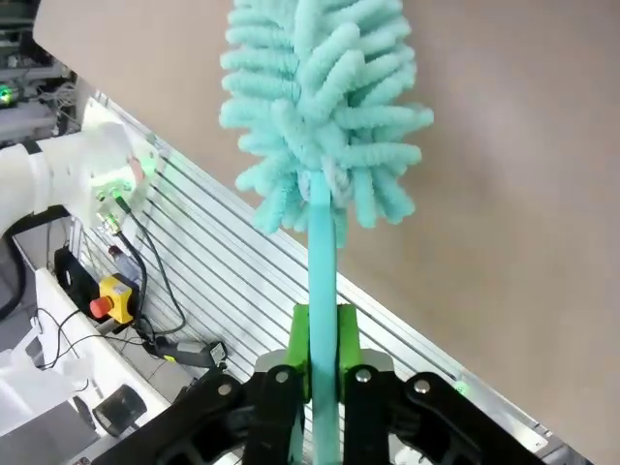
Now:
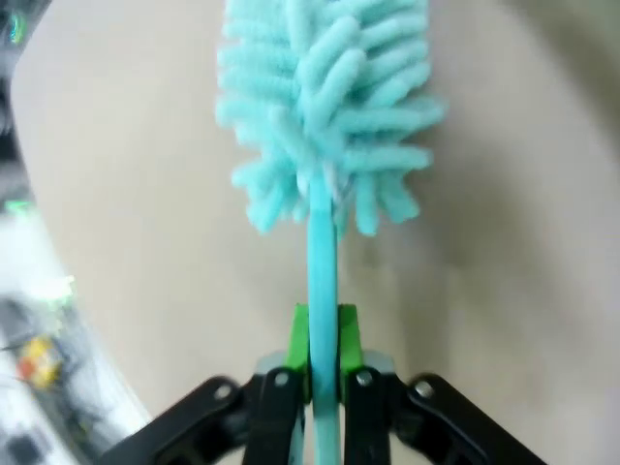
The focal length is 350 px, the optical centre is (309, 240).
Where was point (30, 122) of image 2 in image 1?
[57, 51]
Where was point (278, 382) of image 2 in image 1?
on the gripper
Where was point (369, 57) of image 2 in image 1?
moved
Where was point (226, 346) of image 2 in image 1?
[226, 25]
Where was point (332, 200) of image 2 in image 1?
moved
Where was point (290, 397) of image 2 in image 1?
on the gripper
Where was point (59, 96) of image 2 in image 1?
[78, 13]
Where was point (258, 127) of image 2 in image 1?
moved
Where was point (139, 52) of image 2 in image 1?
out of view
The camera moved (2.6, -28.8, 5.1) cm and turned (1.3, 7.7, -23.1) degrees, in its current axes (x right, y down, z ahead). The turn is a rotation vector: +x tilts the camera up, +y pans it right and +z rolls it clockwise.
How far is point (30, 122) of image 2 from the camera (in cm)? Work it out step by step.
Same point in image 1: (57, 51)
Lens distortion: too large to triangulate
Depth by eye ≈ 29.0 cm
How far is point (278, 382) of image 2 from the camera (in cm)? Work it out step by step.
Same point in image 1: it moves with the camera, so can't triangulate
Depth by eye ≈ 9.6 cm
